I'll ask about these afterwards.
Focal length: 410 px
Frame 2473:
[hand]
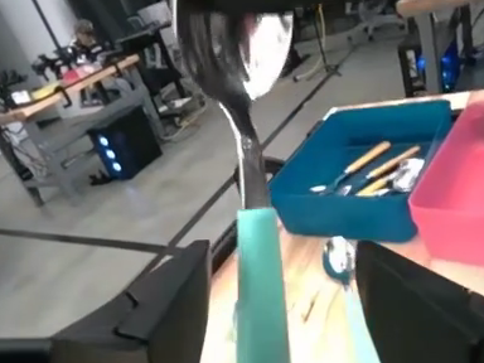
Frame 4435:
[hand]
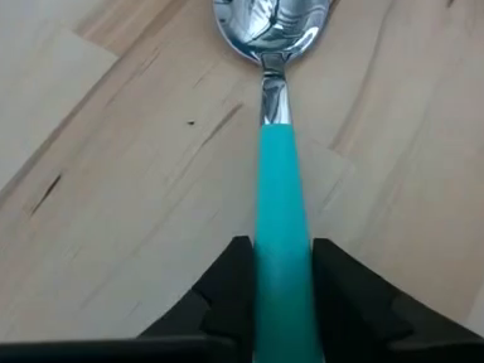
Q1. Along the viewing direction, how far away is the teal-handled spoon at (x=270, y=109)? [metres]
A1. 0.10

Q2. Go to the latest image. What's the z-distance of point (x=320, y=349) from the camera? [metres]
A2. 0.08

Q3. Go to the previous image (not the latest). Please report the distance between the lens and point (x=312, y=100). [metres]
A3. 3.55

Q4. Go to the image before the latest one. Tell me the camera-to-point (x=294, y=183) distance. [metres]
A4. 0.57

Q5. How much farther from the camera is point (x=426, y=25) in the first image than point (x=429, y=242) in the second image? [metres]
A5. 1.62

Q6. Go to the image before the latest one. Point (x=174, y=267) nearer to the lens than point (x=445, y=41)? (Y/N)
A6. Y

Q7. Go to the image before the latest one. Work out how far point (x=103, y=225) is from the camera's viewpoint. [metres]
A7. 2.81

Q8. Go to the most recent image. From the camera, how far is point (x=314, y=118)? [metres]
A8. 0.10

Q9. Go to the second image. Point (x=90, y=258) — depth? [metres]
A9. 0.09

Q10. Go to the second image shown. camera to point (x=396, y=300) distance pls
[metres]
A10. 0.07

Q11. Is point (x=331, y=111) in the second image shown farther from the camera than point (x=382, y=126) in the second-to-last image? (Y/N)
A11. N

